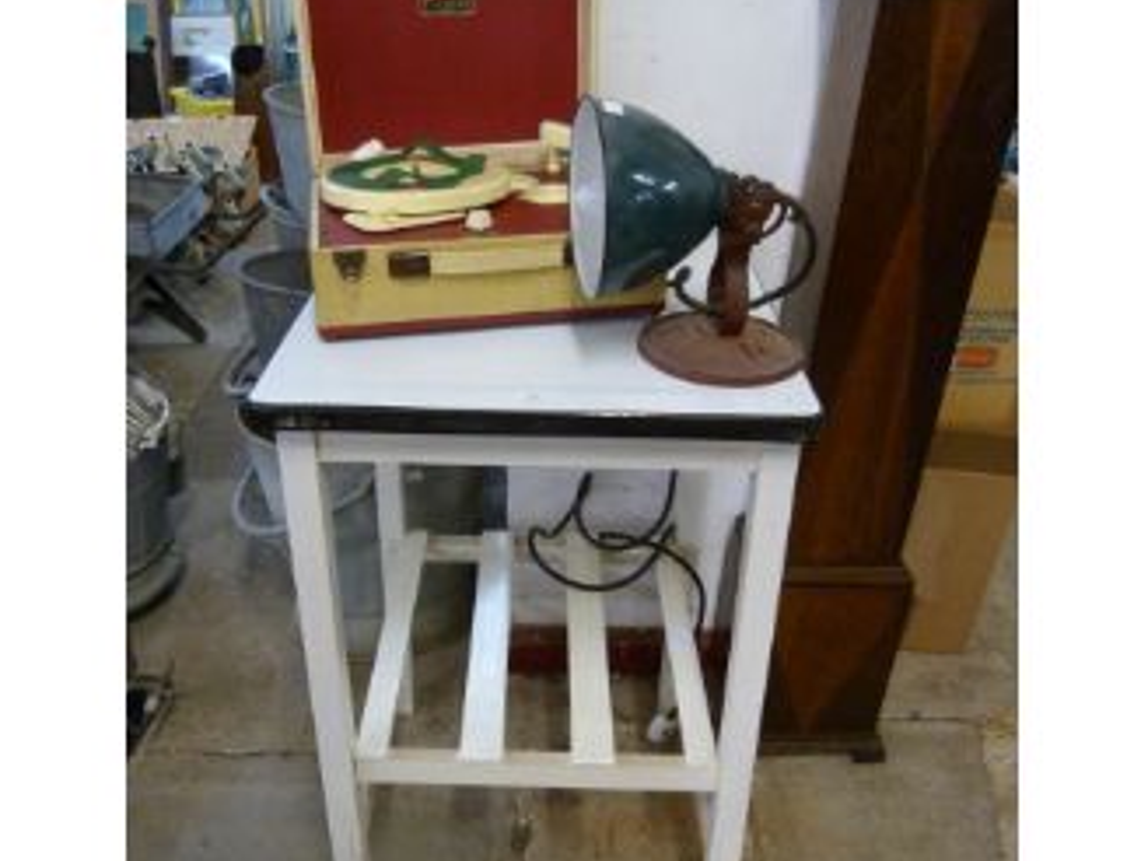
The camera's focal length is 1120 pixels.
Operator: What's the straight distance from the white painted table near x=547, y=432 over to the cardboard box near x=988, y=334?
Robot: Roughly 0.99 meters in a straight line.
Operator: Which is closer to where the photo was taken from, the table lamp near x=663, y=229 or the cardboard box near x=988, y=334?
Robot: The table lamp, it seems.
Operator: Out of the record player wooden case near x=453, y=85 and the white painted table near x=547, y=432, which one is the farther away?
Robot: The record player wooden case, by depth.
Operator: Could you estimate how much farther the surface at x=544, y=512 is from the camera than the surface at x=523, y=397?
Robot: 0.72 meters behind.
